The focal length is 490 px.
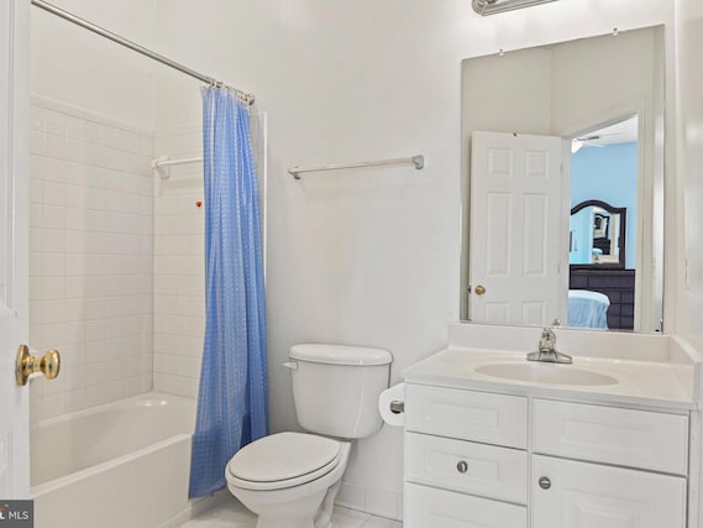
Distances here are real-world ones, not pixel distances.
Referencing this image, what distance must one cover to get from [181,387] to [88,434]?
1.63 ft

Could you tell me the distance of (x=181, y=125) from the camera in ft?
8.87

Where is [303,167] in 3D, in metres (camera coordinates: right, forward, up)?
(-0.23, 2.35, 0.46)

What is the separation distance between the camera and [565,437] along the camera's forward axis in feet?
4.63

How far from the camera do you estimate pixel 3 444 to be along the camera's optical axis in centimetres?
67

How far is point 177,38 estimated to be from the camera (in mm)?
2713

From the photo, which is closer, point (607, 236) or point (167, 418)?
point (607, 236)

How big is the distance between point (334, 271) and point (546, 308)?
0.94 m

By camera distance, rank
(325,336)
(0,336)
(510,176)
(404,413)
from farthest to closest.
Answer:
(325,336) > (510,176) > (404,413) > (0,336)

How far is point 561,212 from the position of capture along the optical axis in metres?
1.91

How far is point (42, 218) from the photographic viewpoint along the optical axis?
2.18m

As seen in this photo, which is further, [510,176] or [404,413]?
[510,176]

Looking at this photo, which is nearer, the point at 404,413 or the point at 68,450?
the point at 404,413

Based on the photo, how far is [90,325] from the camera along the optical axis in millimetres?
2413

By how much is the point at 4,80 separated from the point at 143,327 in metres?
2.22

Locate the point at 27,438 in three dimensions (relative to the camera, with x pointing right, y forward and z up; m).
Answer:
(-0.54, 0.82, -0.29)

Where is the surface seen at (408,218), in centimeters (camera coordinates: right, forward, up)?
(25, 216, 20)

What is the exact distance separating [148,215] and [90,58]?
0.82m

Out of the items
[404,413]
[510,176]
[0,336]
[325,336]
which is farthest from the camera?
[325,336]

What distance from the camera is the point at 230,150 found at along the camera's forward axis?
2.22 m

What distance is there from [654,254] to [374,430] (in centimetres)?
129

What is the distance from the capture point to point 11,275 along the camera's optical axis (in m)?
0.73

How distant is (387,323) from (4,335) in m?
1.68
